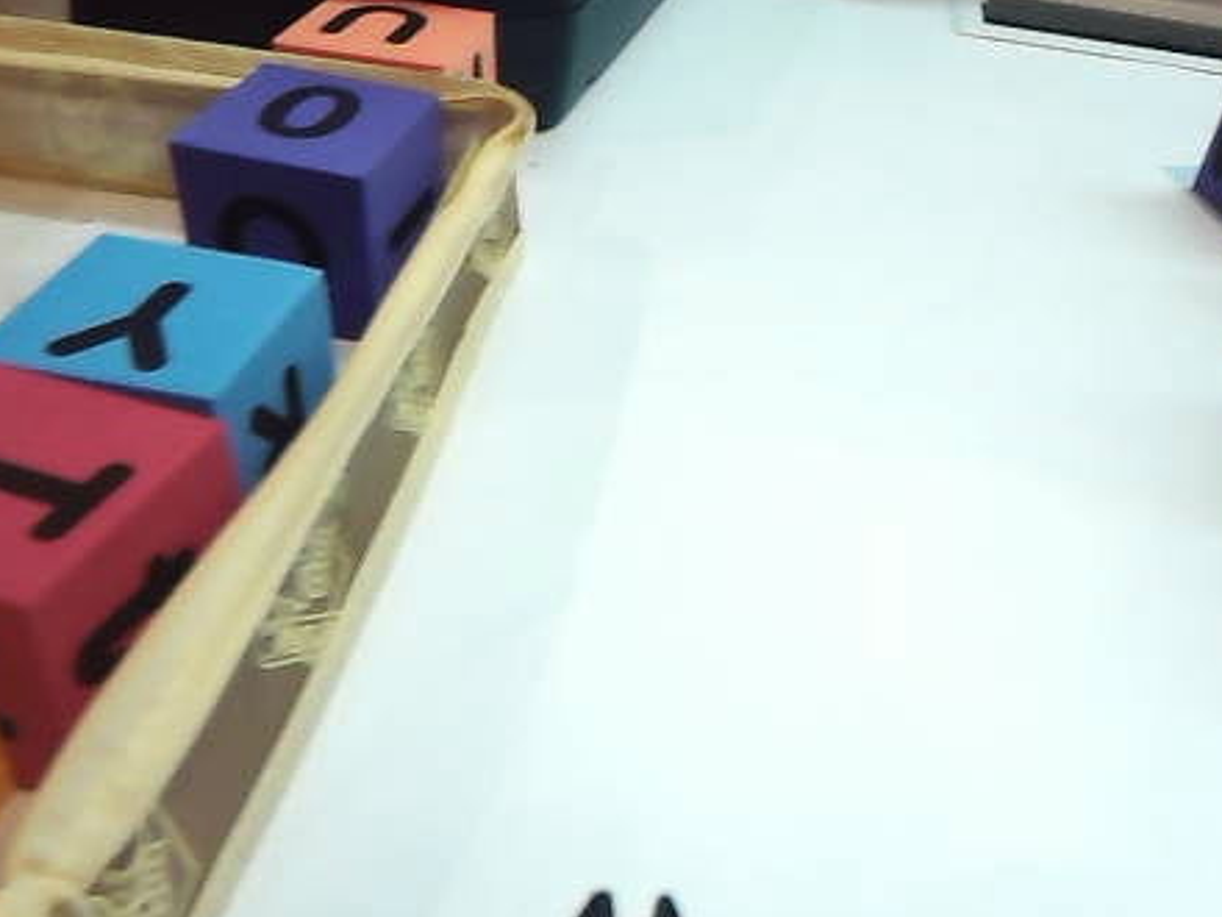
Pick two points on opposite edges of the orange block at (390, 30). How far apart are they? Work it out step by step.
Physical size ~ 5.7 cm
Endpoints: (301, 18), (494, 45)
Size in pixels = sqrt((494 - 301)**2 + (45 - 18)**2) = 195 px
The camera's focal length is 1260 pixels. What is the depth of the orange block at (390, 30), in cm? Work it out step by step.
Depth = focal length * physical size / size in pixels = 1260 * 5.7 / 195 = 36.8 cm
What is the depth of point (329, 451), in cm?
23.7
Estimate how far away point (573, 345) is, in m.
0.353
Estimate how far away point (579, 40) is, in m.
0.445
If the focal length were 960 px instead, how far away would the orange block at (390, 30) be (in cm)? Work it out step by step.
Depth = focal length * physical size / size in pixels = 960 * 5.7 / 195 = 28.1 cm
